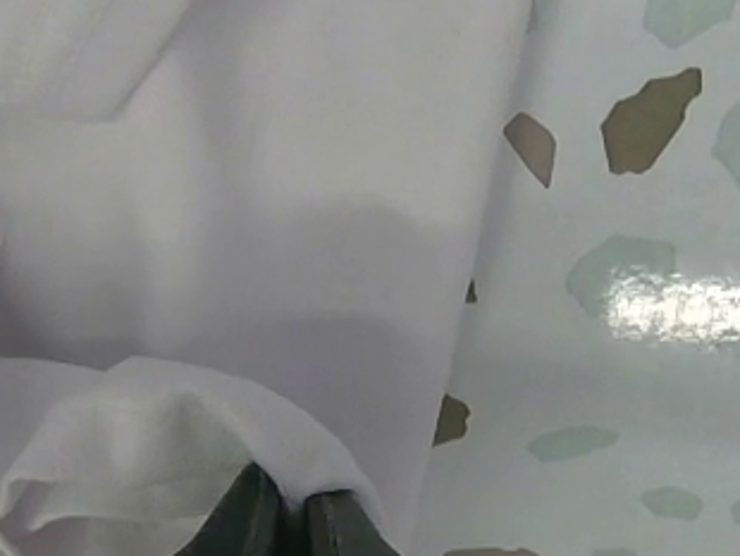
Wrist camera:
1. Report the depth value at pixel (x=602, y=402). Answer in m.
approx. 0.184 meters
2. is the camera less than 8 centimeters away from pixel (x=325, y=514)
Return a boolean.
false
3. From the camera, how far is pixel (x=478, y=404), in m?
approx. 0.187 meters
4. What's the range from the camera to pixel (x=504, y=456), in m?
approx. 0.189 meters
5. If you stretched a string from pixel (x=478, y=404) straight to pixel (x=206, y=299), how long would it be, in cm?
approx. 5.7 centimeters
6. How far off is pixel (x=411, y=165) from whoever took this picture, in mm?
approx. 167 millimeters
